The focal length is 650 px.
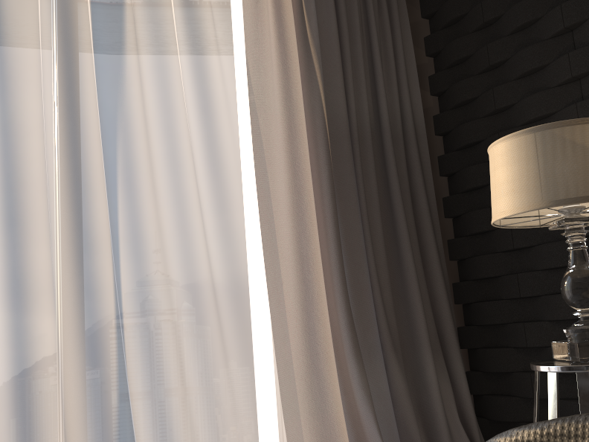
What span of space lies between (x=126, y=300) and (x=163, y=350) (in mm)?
202

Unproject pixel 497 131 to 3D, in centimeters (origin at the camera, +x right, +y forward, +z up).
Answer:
(88, 274, 39)

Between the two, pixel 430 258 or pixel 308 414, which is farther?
pixel 430 258

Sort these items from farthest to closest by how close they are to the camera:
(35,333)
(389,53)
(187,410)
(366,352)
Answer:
(389,53)
(366,352)
(187,410)
(35,333)

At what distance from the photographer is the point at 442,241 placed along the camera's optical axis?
312 centimetres

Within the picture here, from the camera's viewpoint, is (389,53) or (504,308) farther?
(389,53)

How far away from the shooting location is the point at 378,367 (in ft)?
8.52

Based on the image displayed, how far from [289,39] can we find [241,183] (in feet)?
2.18

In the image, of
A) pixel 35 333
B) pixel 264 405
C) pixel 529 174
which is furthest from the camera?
pixel 264 405

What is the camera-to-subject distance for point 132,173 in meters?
2.24

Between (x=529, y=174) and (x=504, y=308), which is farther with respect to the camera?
(x=504, y=308)

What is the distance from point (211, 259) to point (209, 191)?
0.25 m

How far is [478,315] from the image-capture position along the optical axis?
9.17 feet

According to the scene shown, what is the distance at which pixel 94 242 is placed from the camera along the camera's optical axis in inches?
82.4

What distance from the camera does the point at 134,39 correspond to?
2.32m

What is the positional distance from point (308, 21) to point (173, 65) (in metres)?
0.70

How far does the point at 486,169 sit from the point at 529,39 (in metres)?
0.57

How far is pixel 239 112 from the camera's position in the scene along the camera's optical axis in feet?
8.47

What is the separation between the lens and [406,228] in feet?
9.26

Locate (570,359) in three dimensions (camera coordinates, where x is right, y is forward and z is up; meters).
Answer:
(0.75, 1.72, -0.38)

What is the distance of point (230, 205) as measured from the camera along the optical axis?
246 centimetres

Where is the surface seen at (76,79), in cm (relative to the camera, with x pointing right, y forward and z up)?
(-69, 216, 45)

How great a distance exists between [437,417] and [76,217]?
5.15 ft
